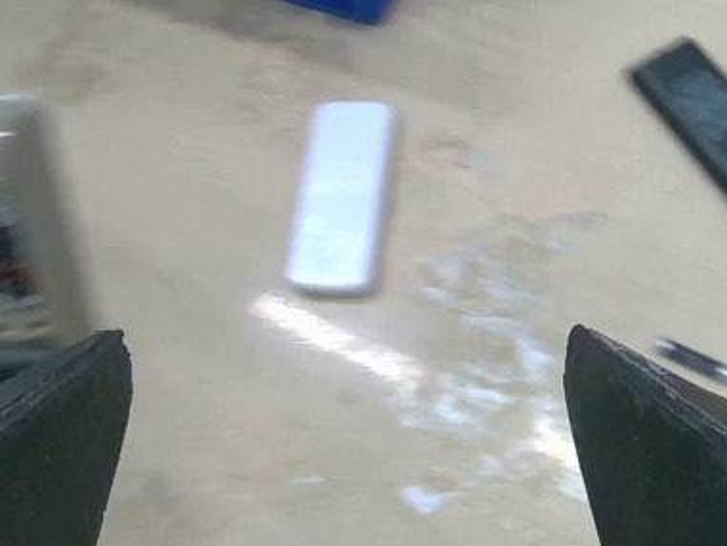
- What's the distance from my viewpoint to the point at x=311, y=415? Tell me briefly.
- The depth is 44.9 centimetres.
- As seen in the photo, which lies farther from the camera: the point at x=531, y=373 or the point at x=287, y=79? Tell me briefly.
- The point at x=287, y=79.
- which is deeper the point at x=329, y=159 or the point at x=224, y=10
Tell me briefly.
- The point at x=224, y=10 is deeper.
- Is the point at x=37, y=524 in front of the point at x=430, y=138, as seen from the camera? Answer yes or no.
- Yes
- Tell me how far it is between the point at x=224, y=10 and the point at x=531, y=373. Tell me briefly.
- It comes to 36.2 centimetres.
